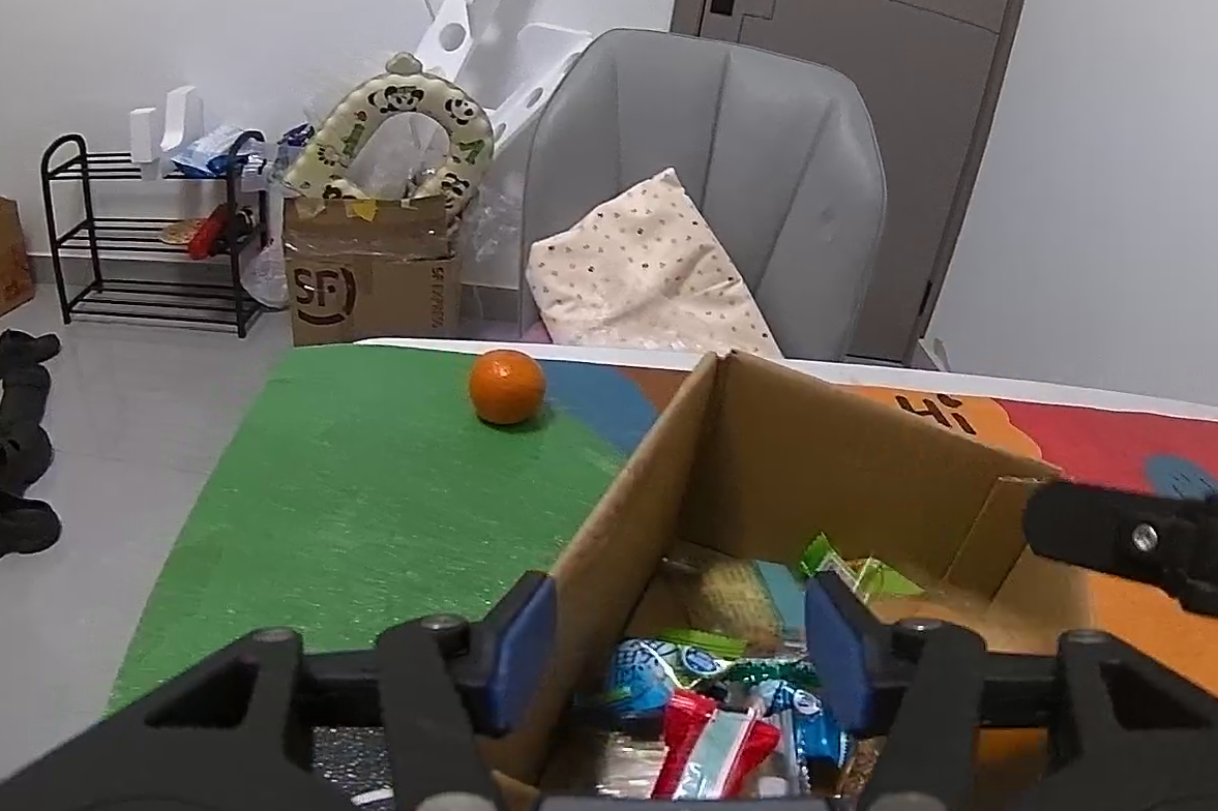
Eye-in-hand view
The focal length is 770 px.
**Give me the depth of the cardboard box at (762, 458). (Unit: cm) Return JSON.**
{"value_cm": 32.5}

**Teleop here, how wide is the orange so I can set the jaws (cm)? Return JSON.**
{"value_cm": 4.2}

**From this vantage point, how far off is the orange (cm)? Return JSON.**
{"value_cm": 41.4}

